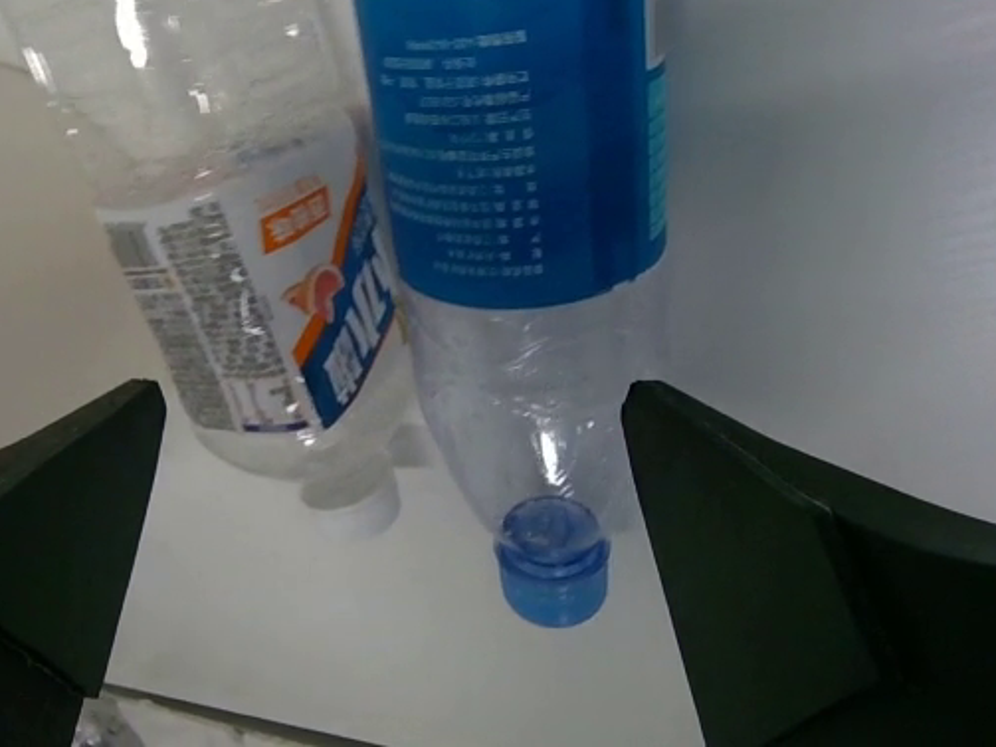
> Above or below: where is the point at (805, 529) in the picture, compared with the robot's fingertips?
The point at (805, 529) appears below the robot's fingertips in the picture.
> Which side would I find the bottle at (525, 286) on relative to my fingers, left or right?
Aligning the TCP with the bottle at (525, 286) requires a shift to the right.
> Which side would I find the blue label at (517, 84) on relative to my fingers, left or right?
Aligning the TCP with the blue label at (517, 84) requires a shift to the right.
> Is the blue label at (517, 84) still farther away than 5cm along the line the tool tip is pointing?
no
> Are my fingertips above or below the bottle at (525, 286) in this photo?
The fingertips appear below the bottle at (525, 286) in the photo.
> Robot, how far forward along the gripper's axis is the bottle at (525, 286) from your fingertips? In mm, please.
Counting only the direction the gripper points, the bottle at (525, 286) is ahead of the jaw tips by 18mm.
